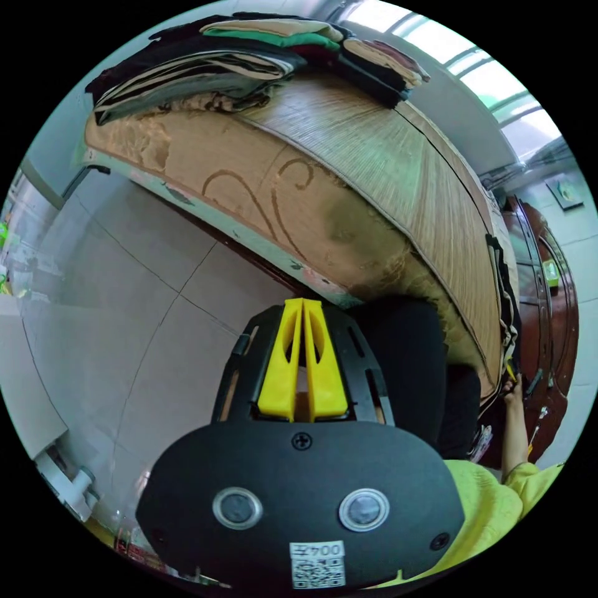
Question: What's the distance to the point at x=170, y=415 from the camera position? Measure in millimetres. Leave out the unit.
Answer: 582

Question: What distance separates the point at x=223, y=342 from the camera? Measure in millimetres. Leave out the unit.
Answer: 752

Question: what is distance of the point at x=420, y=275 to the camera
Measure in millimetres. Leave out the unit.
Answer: 298

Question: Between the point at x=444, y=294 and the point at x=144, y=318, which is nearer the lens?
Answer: point at x=444, y=294

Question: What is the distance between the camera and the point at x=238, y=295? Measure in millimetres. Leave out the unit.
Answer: 802

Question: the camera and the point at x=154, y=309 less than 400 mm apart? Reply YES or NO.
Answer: NO

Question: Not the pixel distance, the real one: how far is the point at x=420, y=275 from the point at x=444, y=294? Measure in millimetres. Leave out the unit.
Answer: 80

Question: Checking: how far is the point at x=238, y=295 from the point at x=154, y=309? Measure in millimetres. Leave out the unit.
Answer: 413

